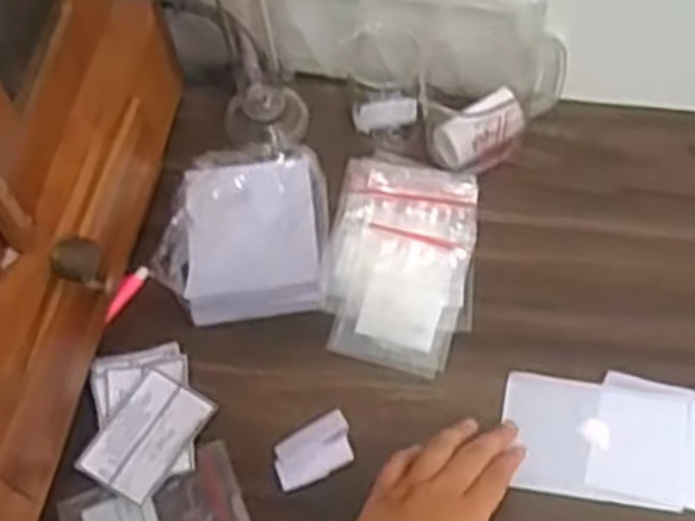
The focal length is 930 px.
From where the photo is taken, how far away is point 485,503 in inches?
19.29

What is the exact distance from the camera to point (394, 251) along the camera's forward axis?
0.613m

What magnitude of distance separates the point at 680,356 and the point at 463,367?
0.451ft

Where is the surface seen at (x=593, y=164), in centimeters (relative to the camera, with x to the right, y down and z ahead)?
(17.3, -6.7, 64.1)

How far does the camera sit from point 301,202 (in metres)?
0.619

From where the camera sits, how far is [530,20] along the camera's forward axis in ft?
1.971

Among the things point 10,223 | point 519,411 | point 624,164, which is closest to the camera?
point 10,223

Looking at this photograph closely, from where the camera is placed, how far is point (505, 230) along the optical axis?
61.2cm

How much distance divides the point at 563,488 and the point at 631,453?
46mm

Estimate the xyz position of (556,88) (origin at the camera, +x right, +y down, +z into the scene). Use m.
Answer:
(0.150, -0.123, 0.657)

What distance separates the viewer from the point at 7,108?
479 millimetres

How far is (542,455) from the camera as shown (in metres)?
0.547

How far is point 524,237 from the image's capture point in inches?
23.96

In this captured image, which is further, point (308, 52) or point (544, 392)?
point (308, 52)

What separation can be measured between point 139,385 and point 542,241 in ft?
0.899

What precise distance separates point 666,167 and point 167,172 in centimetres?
35.1

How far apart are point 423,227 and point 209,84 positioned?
0.206m

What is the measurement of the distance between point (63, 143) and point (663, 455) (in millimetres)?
396

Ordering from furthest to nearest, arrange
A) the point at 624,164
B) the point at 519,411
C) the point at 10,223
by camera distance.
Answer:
the point at 624,164, the point at 519,411, the point at 10,223

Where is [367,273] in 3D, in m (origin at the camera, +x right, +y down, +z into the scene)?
(0.014, 0.009, 0.607)

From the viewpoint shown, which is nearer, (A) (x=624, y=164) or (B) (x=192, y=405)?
(B) (x=192, y=405)

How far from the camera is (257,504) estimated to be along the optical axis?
54.8cm

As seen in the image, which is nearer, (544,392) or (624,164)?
(544,392)
